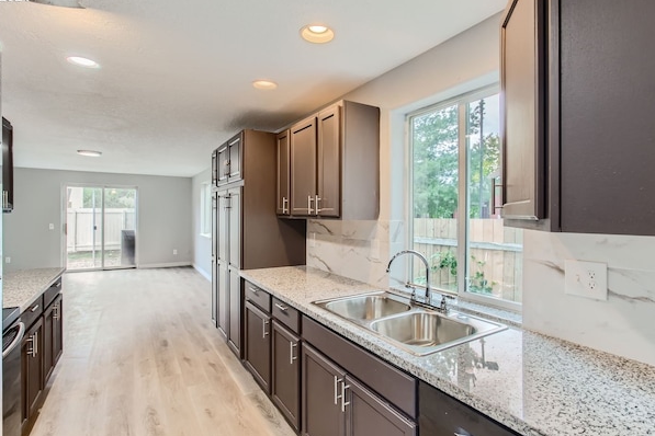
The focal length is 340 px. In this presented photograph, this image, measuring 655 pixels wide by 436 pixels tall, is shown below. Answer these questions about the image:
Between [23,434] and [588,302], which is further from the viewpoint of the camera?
[23,434]

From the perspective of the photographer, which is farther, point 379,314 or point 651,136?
point 379,314

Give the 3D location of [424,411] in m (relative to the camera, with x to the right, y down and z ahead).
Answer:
(0.33, 0.66, 1.16)

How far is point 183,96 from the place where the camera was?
278 cm

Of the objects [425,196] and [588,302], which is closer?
[588,302]

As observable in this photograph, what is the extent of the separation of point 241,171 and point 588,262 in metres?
2.59

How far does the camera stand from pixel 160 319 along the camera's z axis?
4.51 metres

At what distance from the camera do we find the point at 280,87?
8.44ft

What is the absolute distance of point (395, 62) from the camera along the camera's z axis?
7.10 feet

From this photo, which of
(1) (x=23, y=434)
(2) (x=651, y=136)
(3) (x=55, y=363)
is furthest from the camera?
(3) (x=55, y=363)

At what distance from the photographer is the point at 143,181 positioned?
8.29 m

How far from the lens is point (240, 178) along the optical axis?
3.13m

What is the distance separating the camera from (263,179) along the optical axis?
315 cm

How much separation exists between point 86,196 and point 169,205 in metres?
1.71

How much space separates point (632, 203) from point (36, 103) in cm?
391

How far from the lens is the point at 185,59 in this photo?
2113 mm

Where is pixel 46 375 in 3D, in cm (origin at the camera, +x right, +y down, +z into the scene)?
(-211, 118, 260)

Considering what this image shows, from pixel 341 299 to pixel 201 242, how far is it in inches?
255

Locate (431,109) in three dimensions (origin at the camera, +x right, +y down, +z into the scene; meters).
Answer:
(0.66, -0.69, 2.17)

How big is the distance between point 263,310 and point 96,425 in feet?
4.21

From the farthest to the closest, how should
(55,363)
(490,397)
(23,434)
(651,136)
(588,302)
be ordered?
(55,363) > (23,434) > (588,302) > (490,397) > (651,136)

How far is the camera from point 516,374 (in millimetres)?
1089

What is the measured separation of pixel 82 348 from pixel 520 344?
13.0 feet
